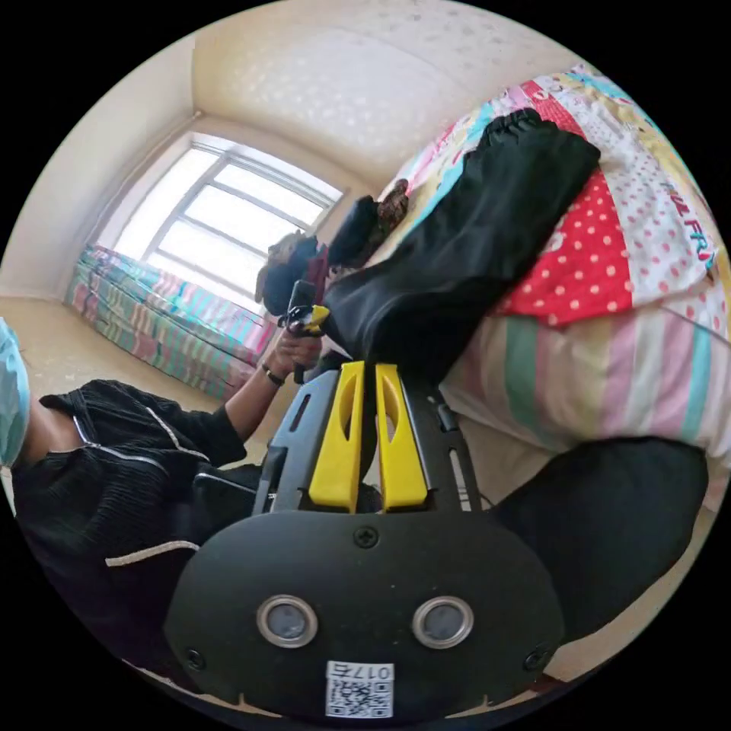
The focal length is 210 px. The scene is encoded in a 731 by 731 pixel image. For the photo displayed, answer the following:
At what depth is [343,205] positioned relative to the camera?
5.853 ft

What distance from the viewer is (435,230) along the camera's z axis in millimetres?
332

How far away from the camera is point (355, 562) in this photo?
0.127ft

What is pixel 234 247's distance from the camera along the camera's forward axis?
5.452 feet

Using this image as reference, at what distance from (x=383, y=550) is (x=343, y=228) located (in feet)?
2.928

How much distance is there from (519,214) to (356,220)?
65.1 centimetres

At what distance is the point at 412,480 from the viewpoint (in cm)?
6.3

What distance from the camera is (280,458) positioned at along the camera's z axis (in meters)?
0.070

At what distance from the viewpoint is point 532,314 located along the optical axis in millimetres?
148

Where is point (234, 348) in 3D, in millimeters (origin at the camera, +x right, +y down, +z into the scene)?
(-985, -177, 1424)

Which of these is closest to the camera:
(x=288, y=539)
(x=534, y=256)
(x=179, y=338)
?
(x=288, y=539)

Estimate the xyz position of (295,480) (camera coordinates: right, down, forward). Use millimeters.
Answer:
(-23, 35, 62)

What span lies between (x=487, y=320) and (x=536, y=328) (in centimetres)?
5.7

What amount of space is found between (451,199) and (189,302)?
188.1cm

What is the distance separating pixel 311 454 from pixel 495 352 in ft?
0.663

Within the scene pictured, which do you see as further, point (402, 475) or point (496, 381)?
point (496, 381)

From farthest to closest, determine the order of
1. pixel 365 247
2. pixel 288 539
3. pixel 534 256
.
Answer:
pixel 365 247
pixel 534 256
pixel 288 539

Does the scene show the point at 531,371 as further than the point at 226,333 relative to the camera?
No

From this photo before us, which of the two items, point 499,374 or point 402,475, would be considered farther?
point 499,374

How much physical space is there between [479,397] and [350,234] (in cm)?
74.9

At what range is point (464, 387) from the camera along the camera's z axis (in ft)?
0.843

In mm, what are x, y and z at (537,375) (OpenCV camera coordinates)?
(154, 3, 155)

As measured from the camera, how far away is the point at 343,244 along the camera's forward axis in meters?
0.745
